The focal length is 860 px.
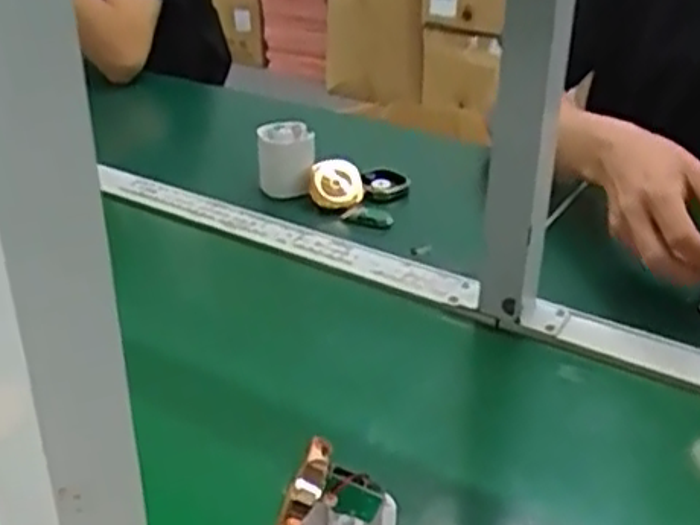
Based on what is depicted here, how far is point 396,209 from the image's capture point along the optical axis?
0.91 m

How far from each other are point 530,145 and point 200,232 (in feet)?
1.22

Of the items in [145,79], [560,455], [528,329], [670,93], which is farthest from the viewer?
[145,79]

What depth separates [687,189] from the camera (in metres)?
0.71

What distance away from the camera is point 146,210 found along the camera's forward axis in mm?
911

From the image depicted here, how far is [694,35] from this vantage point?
2.726ft

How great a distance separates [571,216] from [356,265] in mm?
254

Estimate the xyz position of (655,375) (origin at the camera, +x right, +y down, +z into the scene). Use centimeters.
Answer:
(23.0, 8.5, 65.2)

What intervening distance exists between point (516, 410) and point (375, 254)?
0.24m

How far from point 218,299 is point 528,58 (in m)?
0.34

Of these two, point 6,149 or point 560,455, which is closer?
point 6,149

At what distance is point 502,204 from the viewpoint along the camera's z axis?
65.7 centimetres

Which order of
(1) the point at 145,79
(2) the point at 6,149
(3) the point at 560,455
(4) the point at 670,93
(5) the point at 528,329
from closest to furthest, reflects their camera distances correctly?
1. (2) the point at 6,149
2. (3) the point at 560,455
3. (5) the point at 528,329
4. (4) the point at 670,93
5. (1) the point at 145,79

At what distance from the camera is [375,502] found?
0.44 metres

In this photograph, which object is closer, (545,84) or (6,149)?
(6,149)

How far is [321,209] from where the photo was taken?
0.89 metres

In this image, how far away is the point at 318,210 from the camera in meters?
0.90

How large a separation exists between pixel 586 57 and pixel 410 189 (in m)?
0.25

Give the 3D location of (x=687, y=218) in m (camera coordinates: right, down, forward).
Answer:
(0.268, -0.035, 0.683)

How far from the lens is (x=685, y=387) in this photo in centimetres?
64.0

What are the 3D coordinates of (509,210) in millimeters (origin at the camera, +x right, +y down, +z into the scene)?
(121, -39, 654)

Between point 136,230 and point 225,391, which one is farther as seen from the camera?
point 136,230

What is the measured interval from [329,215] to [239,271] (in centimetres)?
14.4
